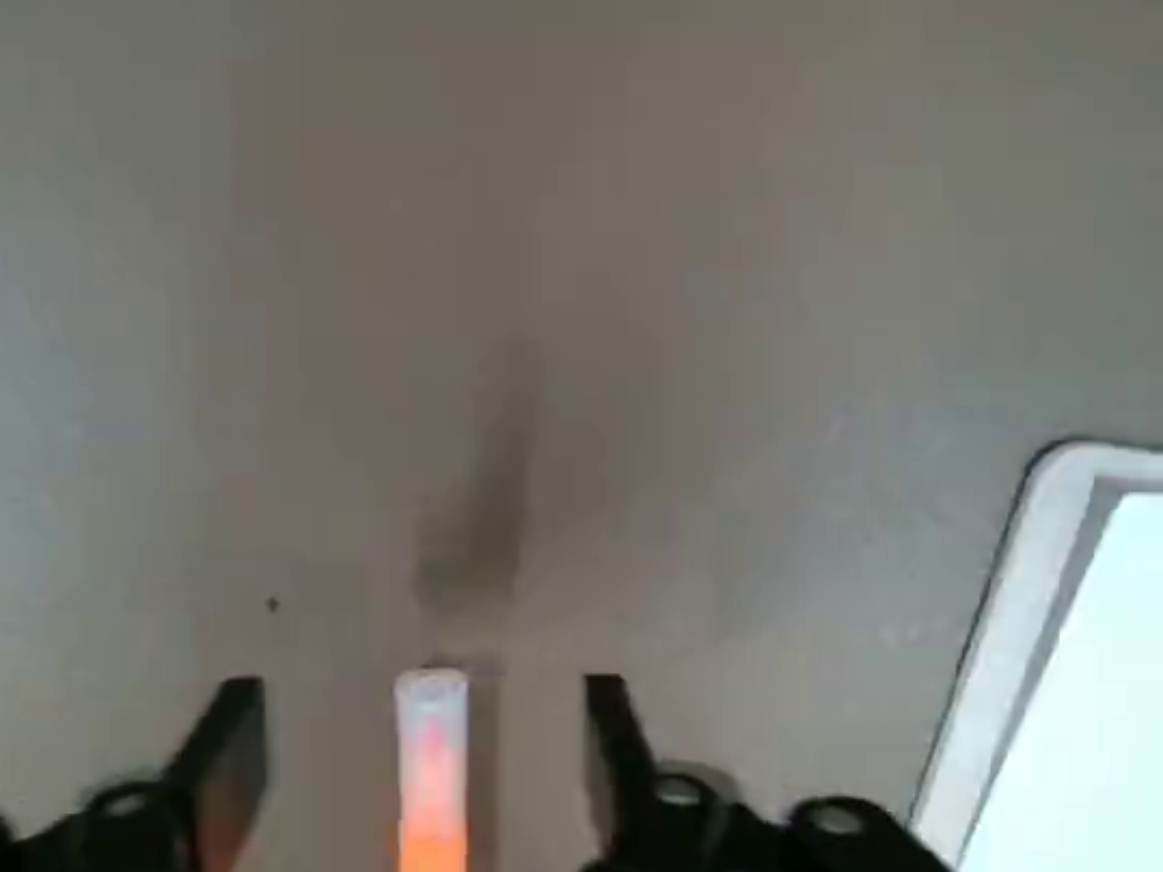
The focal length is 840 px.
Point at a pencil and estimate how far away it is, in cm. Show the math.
Position in the image: (423, 804)
Edges: (400, 795), (467, 795)
Size in pixels = 467 − 400 = 67 px
Actual size ≈ 1.5 cm
Depth = focal length × actual size / size in pixels = 840 × 1.5 / 67 = 18.8 cm
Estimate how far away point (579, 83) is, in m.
0.154
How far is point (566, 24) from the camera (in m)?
0.152
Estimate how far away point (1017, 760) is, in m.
0.182
